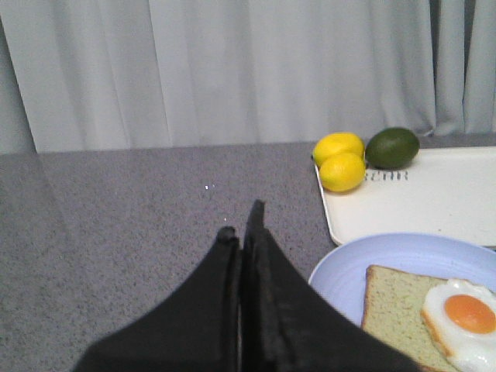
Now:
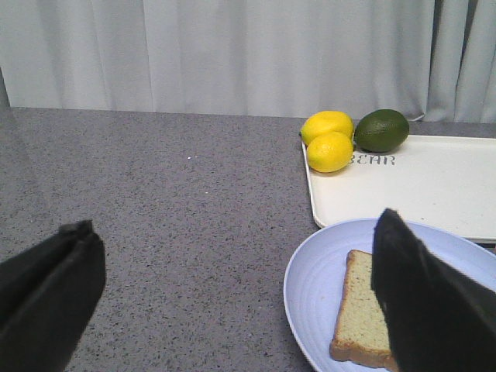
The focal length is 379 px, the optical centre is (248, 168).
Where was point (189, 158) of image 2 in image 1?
[206, 188]
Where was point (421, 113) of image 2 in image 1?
[431, 127]
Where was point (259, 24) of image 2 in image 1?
[264, 57]
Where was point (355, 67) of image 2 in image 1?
[360, 89]
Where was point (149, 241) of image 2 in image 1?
[173, 269]
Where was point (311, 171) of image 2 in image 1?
[325, 191]
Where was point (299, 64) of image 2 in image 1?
[306, 90]
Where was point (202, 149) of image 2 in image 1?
[218, 178]
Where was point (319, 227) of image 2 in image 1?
[336, 245]
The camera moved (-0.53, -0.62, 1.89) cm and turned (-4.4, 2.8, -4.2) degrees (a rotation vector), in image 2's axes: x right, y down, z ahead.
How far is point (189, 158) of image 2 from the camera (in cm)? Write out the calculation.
In image 1: (206, 188)
Lens distortion: small
With the camera's turn undone = (206, 188) rotated by (4.4, -2.8, 4.2) degrees = (187, 155)
Disparity in y = 155 - 158 = -3 px, too small to triangulate
Estimated depth ≈ 59.9 cm
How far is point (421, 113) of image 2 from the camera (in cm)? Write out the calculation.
In image 1: (431, 127)
Lens distortion: small
With the camera's turn undone = (431, 127) rotated by (4.4, -2.8, 4.2) degrees = (414, 111)
Disparity in x = 414 - 421 = -7 px, too small to triangulate
Estimated depth ≈ 73.5 cm
